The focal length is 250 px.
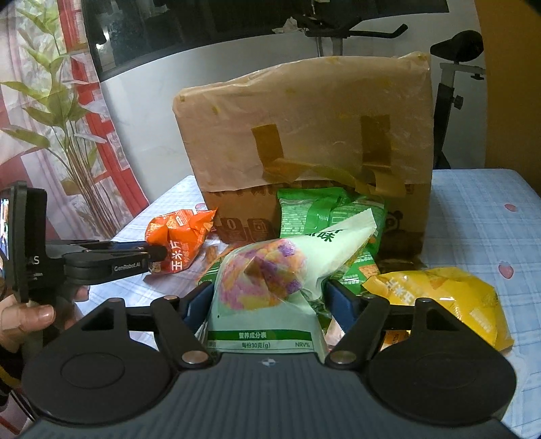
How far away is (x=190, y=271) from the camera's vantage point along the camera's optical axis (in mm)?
357

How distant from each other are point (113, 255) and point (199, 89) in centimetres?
20.3

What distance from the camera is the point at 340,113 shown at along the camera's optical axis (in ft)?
0.701

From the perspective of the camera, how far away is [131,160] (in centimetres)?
107.4

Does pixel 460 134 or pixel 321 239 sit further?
pixel 460 134

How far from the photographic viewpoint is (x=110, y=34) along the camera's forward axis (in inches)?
33.95

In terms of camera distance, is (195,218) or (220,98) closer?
(220,98)

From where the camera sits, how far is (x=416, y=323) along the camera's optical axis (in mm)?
66

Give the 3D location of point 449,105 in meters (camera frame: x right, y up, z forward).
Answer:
(0.675, 0.439, 0.681)

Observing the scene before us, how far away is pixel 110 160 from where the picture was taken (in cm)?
71.7

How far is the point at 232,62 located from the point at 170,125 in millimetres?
487

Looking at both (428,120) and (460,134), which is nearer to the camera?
(428,120)

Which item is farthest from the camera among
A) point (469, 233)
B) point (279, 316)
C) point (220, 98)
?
point (469, 233)

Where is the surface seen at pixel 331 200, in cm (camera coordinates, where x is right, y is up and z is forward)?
(6.3, 2.3, 24.4)

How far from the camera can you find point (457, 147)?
901mm

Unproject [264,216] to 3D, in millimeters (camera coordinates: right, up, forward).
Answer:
(-4, 8, 327)

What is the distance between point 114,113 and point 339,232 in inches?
48.56

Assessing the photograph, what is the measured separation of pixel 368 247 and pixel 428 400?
7.31 inches

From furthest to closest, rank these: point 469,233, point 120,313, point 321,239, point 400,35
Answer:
point 400,35
point 469,233
point 321,239
point 120,313

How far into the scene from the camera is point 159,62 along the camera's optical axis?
0.970m

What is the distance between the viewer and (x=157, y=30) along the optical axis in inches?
38.72

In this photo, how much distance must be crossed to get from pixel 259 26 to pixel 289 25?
0.645 feet

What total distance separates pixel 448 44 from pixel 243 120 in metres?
0.848
